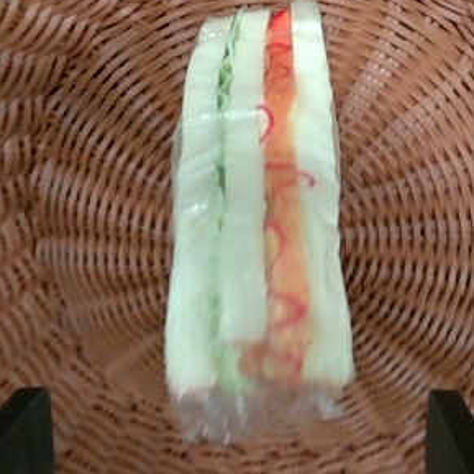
the sandwich @ (256, 222) camera depth - 17.6 cm
the sandwich @ (256, 222) width - 4.8 cm
